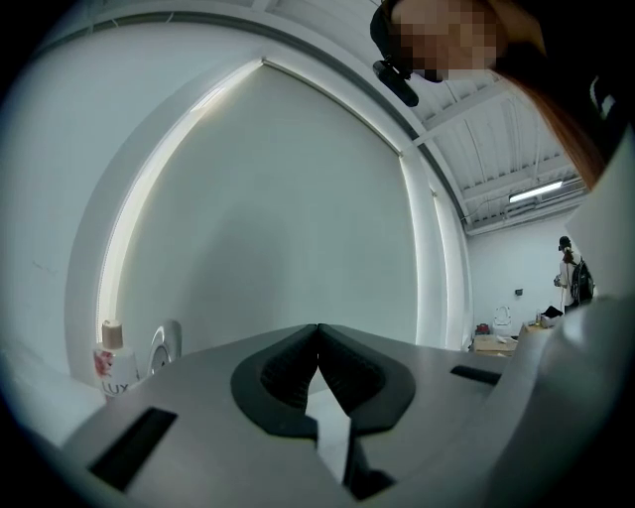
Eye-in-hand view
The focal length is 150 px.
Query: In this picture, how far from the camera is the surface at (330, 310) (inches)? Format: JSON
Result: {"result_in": 21.9}
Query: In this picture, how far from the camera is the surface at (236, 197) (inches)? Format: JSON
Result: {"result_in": 17.2}
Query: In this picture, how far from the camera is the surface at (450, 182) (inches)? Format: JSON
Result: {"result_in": 70.3}
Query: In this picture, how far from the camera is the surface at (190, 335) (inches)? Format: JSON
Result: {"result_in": 11.8}
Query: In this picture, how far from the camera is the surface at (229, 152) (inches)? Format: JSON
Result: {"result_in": 17.3}
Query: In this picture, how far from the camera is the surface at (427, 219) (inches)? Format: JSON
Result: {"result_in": 44.9}
